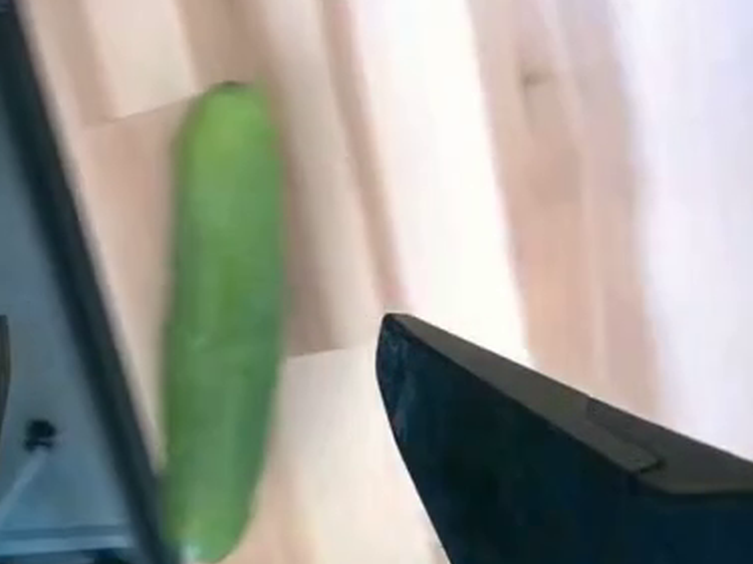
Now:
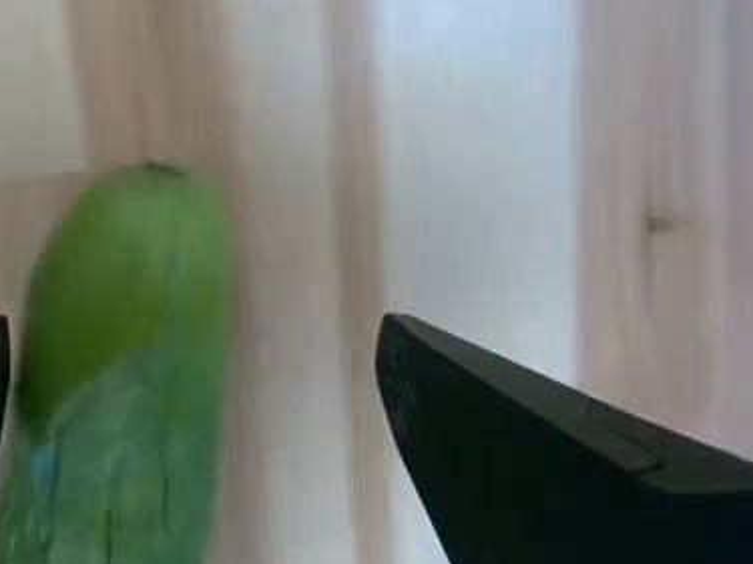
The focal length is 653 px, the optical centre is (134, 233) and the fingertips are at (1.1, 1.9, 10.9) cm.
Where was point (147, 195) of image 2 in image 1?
[232, 106]
